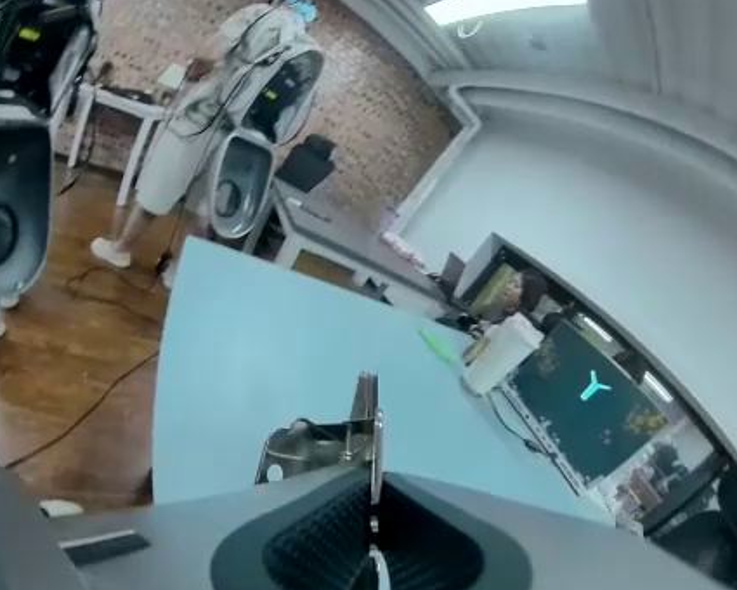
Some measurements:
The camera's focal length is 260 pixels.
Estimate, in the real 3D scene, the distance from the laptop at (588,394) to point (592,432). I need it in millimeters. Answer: Approximately 91 mm.
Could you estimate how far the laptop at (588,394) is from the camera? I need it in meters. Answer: It's about 0.466 m away.
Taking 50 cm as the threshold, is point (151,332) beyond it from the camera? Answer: yep
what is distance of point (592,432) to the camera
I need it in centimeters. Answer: I'd estimate 43.1 cm.
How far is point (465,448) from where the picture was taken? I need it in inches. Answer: 14.1 in or so.
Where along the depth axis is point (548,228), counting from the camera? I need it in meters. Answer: Somewhere near 1.792 m.
